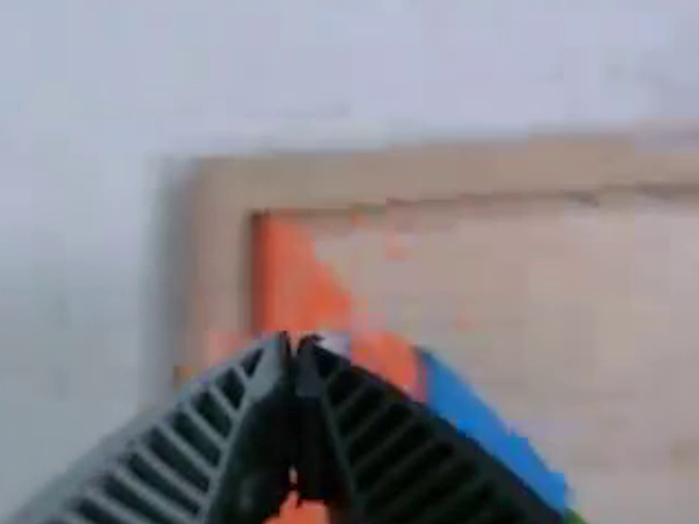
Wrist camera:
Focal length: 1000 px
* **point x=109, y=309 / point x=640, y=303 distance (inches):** 3.4
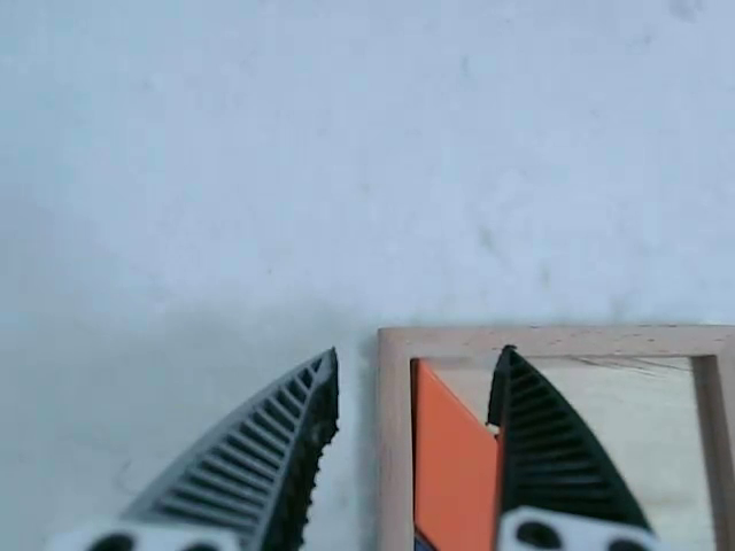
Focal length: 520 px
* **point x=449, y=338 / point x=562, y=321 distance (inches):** 1.6
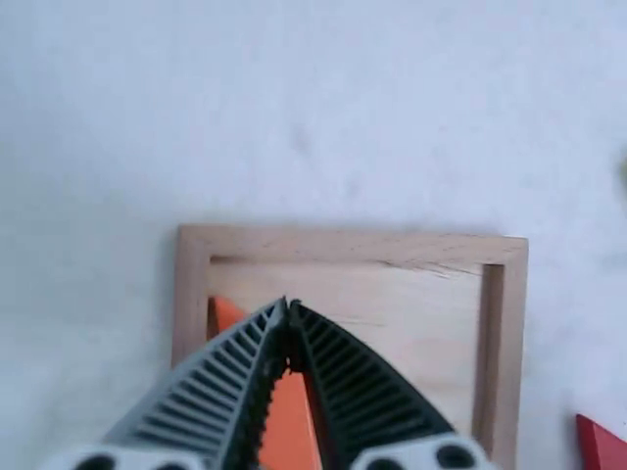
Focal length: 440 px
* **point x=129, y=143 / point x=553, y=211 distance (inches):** 6.0
